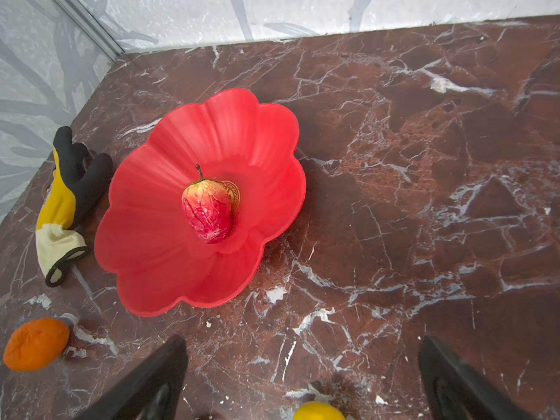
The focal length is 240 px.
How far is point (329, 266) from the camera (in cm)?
23.6
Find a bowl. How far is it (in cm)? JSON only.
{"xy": [233, 134], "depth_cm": 31.8}
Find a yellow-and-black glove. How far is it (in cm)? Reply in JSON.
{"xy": [79, 186], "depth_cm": 35.0}
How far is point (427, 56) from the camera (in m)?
0.30
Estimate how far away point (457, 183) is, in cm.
23.3
